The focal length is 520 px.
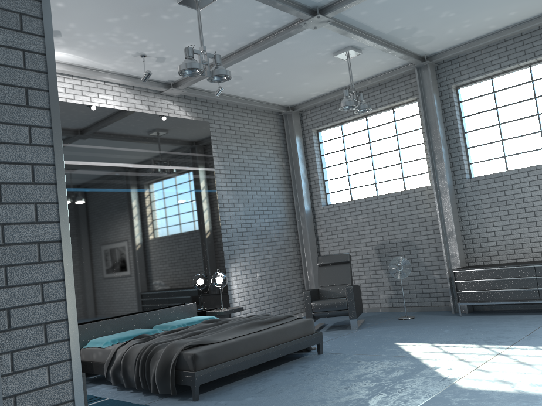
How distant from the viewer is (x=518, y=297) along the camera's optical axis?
7.00m

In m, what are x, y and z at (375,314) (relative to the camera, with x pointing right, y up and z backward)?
(1.77, -1.90, -8.85)

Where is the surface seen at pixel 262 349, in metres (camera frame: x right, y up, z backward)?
(-0.09, -1.52, -5.41)

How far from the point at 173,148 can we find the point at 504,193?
16.3ft

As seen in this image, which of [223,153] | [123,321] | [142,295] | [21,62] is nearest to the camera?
[21,62]

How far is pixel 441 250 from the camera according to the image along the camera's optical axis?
8.27 metres

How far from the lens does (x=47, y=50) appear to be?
2.01 meters

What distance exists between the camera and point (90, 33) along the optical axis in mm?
6019

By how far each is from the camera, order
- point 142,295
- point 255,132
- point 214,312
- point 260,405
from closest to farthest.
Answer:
point 260,405 → point 142,295 → point 214,312 → point 255,132

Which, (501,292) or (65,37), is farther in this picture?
(501,292)

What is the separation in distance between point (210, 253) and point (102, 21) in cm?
376

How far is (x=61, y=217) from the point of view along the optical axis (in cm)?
194

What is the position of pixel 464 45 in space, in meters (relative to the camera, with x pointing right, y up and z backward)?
(2.90, 2.36, -7.78)

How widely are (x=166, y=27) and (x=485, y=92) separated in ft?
16.1

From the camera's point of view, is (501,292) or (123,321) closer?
(123,321)

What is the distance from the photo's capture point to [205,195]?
8.23 meters

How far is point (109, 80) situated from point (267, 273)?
4158 mm

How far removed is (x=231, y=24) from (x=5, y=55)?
464 cm

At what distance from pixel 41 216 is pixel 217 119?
715 centimetres

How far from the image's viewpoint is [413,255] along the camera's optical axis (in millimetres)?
8592

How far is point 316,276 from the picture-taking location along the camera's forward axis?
9.69 m

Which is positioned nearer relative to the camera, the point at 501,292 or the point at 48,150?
the point at 48,150

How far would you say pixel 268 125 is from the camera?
984 cm
